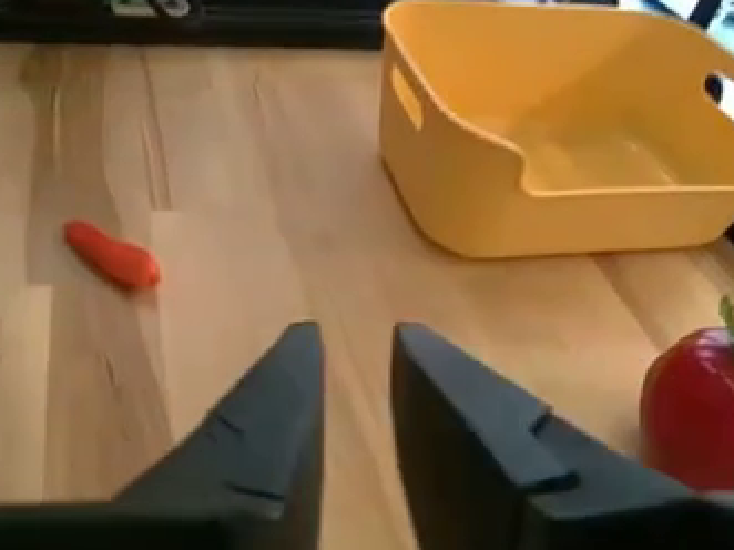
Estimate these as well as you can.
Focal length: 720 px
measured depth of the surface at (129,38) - 45 centimeters.
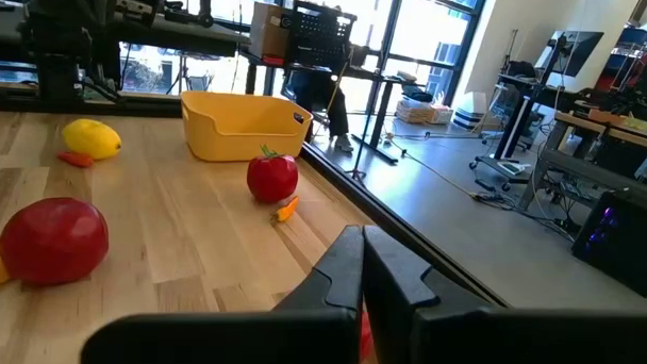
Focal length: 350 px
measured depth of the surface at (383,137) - 410 centimeters.
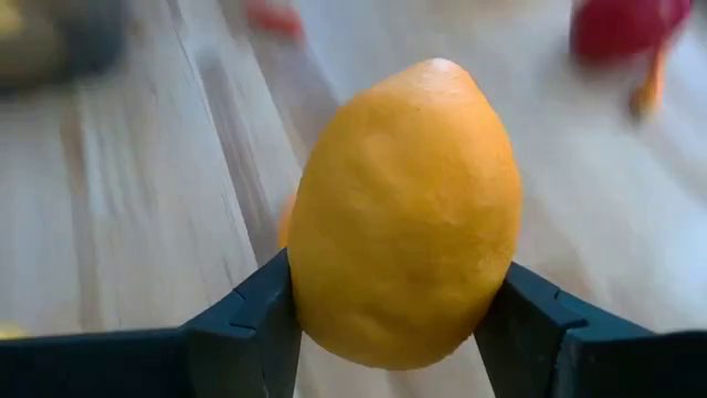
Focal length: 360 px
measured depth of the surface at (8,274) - 21 centimeters.
